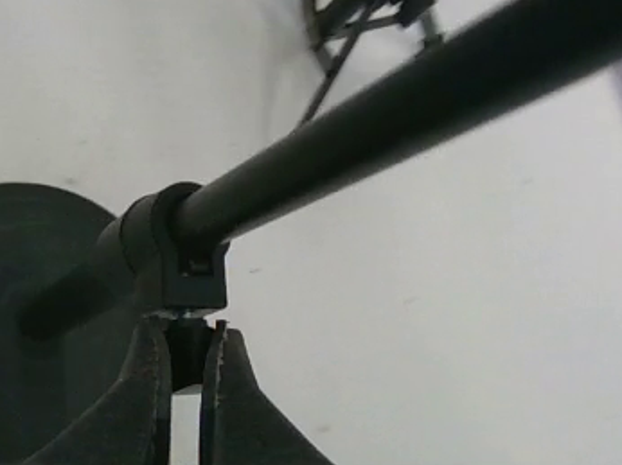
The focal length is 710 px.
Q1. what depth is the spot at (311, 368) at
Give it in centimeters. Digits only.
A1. 33.3

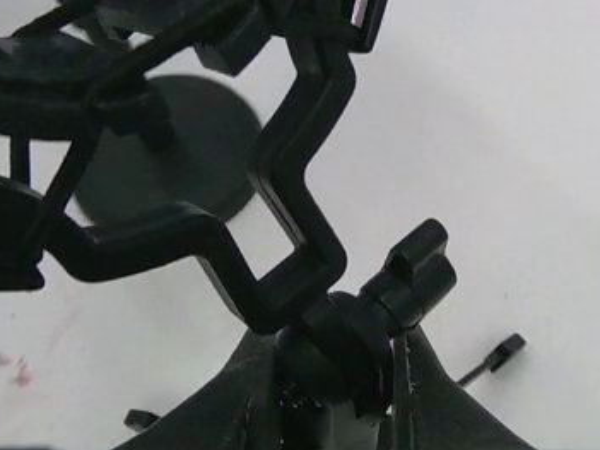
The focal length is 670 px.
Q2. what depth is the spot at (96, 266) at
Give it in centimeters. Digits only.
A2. 9.4

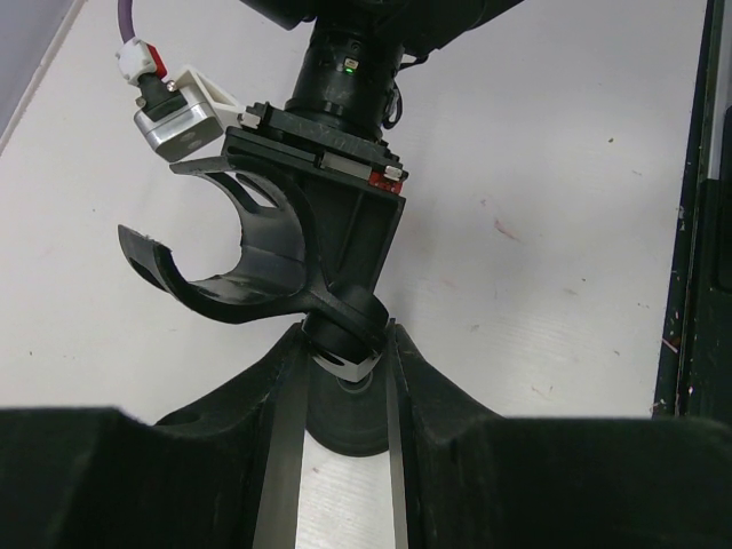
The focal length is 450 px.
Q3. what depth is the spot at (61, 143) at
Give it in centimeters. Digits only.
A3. 49.0

